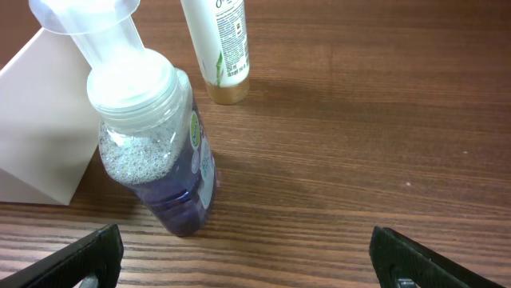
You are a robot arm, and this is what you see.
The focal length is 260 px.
(1) pointing at the bottle: required horizontal and vertical move
A. 4.6 centimetres left, 1.7 centimetres up B. 4.6 centimetres right, 1.7 centimetres up
Solution: A. 4.6 centimetres left, 1.7 centimetres up
(2) pointing at the tube: required horizontal and vertical move
A. 3.2 centimetres right, 5.3 centimetres up B. 3.2 centimetres right, 5.3 centimetres down C. 3.2 centimetres left, 5.3 centimetres down D. 3.2 centimetres left, 5.3 centimetres up
Solution: D. 3.2 centimetres left, 5.3 centimetres up
(3) How far in front of the end effector tip, along its axis, is the tube?
A. 16.6 centimetres B. 8.8 centimetres
Solution: A. 16.6 centimetres
